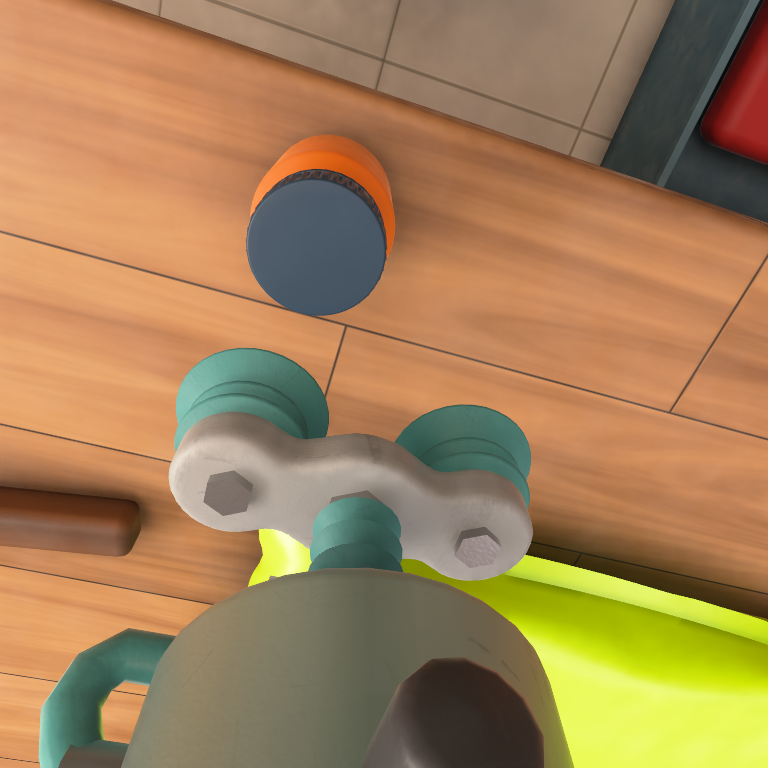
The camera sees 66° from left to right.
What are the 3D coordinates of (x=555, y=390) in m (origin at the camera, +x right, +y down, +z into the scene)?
(0.102, 0.004, 0.351)

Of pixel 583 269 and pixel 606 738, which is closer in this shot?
pixel 583 269

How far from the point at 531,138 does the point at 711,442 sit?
0.758m

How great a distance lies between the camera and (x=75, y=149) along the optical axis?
0.922 feet

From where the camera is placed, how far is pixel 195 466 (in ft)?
0.344

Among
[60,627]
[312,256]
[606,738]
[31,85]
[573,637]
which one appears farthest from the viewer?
[60,627]

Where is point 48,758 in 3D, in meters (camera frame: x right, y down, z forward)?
(-0.035, 0.039, 0.062)

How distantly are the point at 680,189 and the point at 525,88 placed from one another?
32.5 centimetres

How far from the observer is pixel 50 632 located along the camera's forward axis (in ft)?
1.451

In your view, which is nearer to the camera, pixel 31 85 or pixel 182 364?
pixel 31 85

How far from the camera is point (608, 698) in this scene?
0.365 meters

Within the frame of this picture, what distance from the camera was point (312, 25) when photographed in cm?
90.0

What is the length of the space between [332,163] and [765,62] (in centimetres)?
93.8

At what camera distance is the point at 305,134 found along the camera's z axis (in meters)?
0.280

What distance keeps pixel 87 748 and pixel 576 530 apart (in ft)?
1.260

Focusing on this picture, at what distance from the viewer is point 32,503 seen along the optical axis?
1.184 ft

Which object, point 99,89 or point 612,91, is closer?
point 99,89

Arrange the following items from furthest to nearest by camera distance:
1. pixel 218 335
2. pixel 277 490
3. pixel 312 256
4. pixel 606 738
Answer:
pixel 606 738 → pixel 218 335 → pixel 312 256 → pixel 277 490

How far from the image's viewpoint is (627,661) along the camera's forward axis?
0.360 metres

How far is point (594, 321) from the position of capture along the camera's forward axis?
13.00 inches

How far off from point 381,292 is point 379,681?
27.6 cm

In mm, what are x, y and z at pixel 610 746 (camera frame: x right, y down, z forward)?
(146, 234, 383)

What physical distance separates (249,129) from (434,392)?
0.561ft
